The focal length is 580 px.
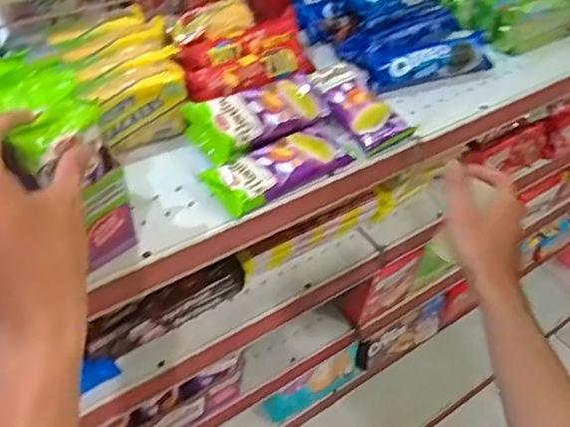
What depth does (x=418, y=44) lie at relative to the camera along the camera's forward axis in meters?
0.705

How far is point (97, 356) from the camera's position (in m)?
0.627

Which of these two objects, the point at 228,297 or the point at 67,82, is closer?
the point at 67,82

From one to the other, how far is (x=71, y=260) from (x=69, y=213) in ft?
0.101

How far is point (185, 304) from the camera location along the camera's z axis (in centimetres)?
69.7

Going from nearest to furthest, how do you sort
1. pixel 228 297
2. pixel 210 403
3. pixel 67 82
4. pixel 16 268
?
pixel 16 268, pixel 67 82, pixel 228 297, pixel 210 403

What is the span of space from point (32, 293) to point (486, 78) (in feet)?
1.991

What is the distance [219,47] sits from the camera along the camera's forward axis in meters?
0.661

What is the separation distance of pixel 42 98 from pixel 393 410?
1082 mm

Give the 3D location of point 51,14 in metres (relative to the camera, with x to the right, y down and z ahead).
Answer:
(-0.259, -0.220, 0.647)

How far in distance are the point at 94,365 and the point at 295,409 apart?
0.523 m

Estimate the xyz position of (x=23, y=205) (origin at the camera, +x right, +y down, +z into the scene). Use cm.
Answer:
(-15.5, -0.5, 34.6)

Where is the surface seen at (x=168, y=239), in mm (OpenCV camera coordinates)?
(-106, 24, 533)

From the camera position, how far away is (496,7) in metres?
0.731

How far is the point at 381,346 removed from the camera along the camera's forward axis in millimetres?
1117

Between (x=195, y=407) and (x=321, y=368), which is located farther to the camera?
(x=321, y=368)

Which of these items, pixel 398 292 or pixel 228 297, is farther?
pixel 398 292

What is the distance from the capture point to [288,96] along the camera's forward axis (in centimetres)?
60.7

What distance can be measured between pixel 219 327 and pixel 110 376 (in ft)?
0.461

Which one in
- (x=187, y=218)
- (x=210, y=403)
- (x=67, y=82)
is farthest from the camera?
(x=210, y=403)

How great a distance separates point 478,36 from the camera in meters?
0.733

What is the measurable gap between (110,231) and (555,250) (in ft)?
3.913

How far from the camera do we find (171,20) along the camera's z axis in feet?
2.234
